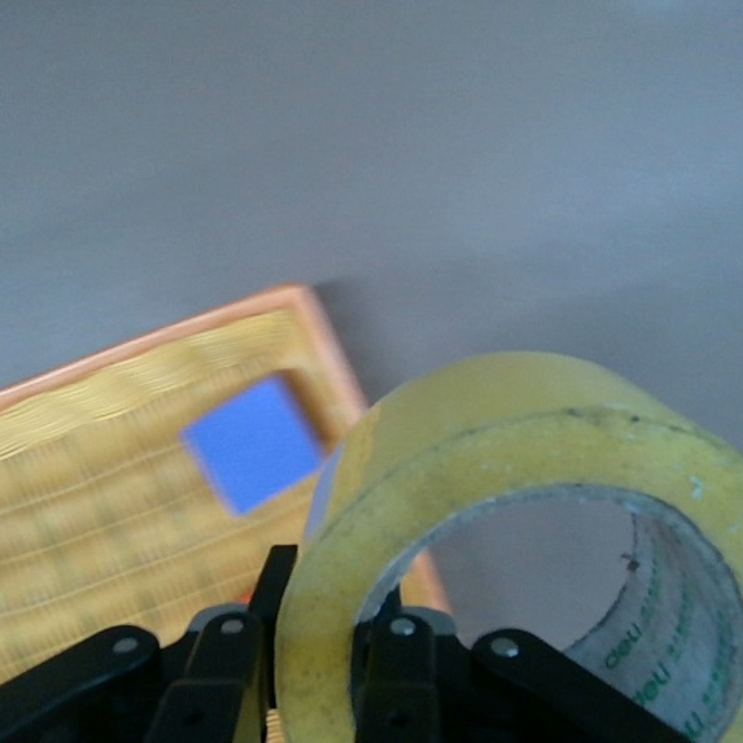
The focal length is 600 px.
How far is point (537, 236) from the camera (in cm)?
41.4
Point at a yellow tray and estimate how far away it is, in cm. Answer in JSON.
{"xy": [70, 465], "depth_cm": 40.0}
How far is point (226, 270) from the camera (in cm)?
39.8
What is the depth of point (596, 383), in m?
0.120
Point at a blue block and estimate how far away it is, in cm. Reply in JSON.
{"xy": [253, 440], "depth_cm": 34.5}
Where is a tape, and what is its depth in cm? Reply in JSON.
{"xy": [519, 418], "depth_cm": 10.5}
